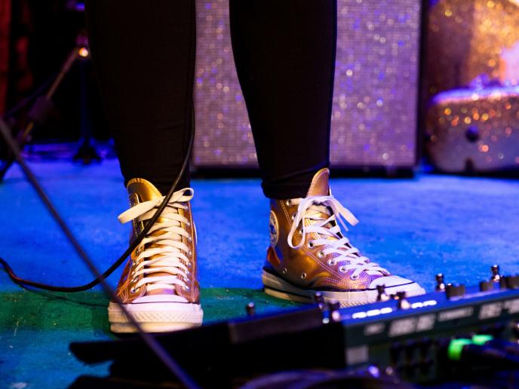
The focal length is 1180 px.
The width across the shoe tongue at pixel <145, 196> works out to 6 centimeters.
Measured from the camera, the white shoelace at pixel <162, 243> is 165 centimeters away.
The camera's distance to the white rubber sole at pixel <342, 297> comes out to 170 centimeters.
